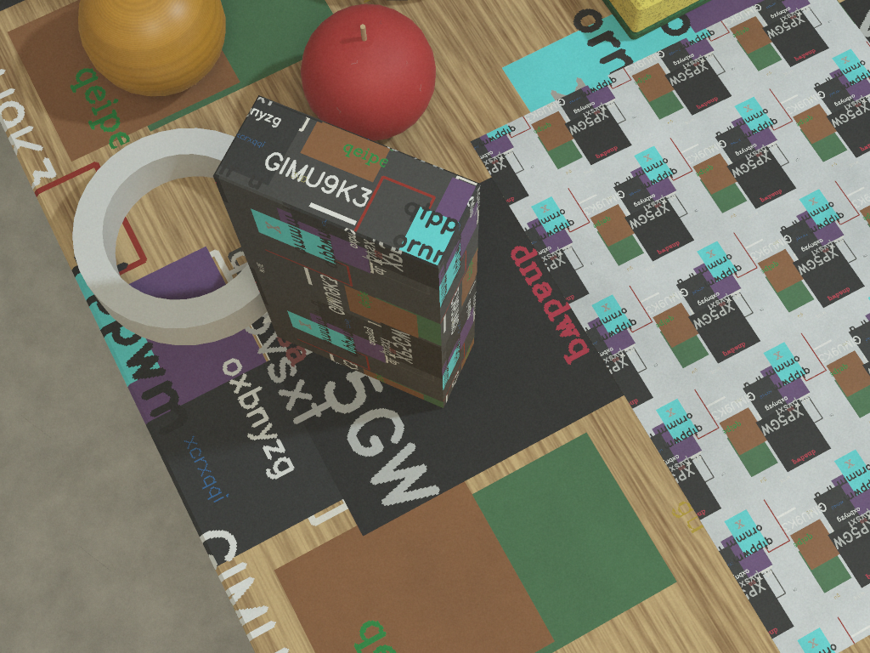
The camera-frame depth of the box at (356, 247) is 447 millimetres.
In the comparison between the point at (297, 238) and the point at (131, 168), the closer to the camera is the point at (297, 238).
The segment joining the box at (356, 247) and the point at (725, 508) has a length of 232 millimetres.
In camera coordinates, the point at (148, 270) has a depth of 618 millimetres.
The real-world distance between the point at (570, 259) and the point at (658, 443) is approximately 100 millimetres.
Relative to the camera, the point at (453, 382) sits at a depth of 586 millimetres.
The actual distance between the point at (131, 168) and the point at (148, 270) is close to 50 millimetres.
